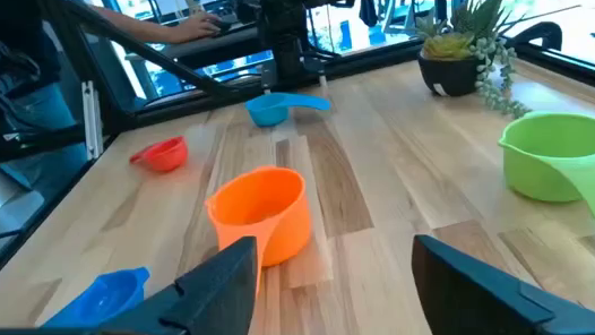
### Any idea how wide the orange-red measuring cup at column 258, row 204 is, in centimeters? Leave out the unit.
7.6

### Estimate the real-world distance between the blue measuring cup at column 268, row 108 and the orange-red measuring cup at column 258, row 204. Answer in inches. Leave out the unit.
10.2

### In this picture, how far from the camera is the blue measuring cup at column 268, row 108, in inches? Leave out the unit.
22.0

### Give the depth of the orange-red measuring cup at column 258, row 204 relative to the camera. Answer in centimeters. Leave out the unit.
34.0

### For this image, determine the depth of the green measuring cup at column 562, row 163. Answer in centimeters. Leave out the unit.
26.5

